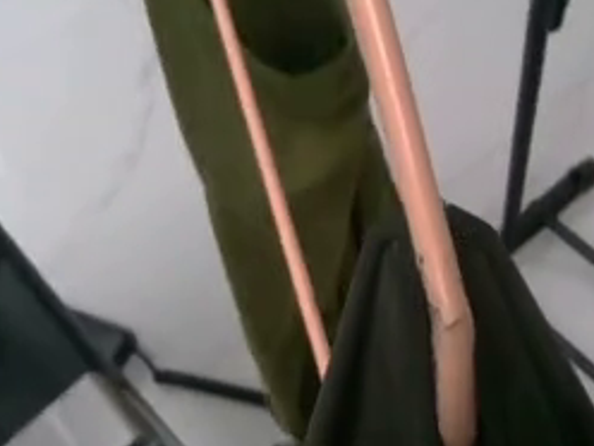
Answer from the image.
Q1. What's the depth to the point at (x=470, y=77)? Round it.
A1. Somewhere near 1.4 m.

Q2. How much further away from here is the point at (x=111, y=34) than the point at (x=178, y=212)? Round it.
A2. The point at (x=111, y=34) sits 0.2 m further back.

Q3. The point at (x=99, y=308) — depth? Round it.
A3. Looks like 1.2 m.

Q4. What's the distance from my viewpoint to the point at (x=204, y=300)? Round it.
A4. 1.2 m.

